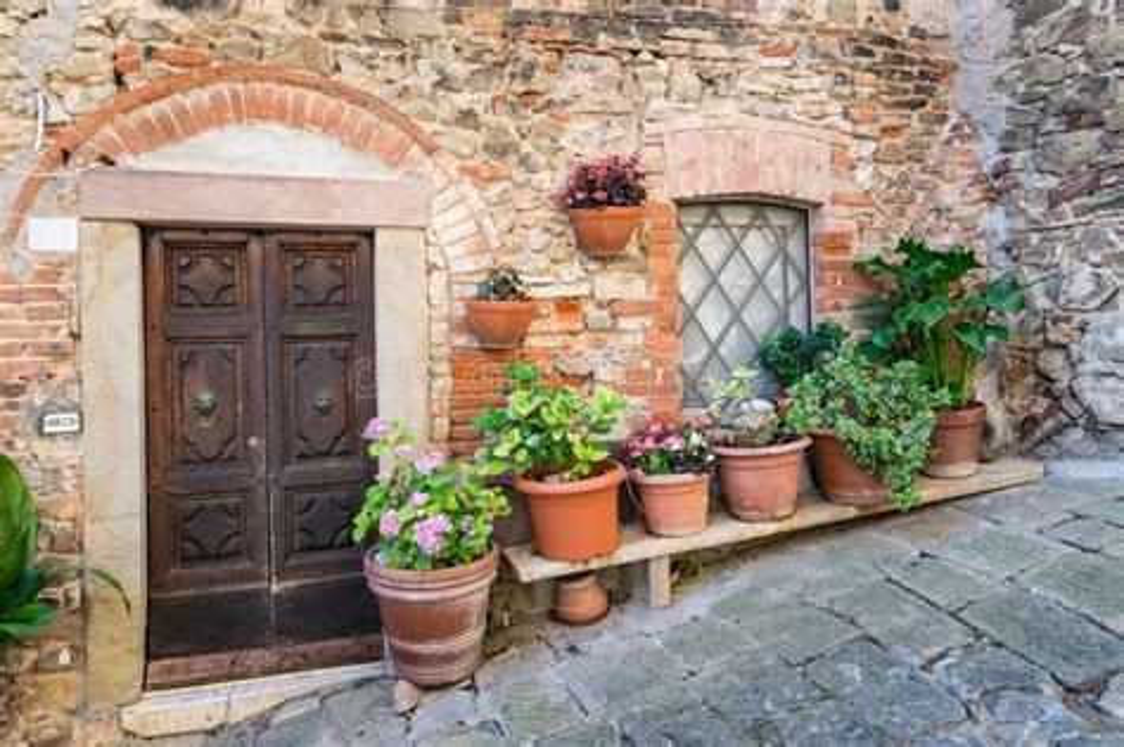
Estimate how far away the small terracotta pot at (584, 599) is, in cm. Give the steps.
Edge pixels: (553, 599), (609, 599)
Actual span ≈ 26.6 cm
Apparent span = 609 - 553 = 56 px
Focal length ≈ 690 px
Depth = focal length · actual span / apparent span = 690 · 26.6 / 56 = 327.8 cm
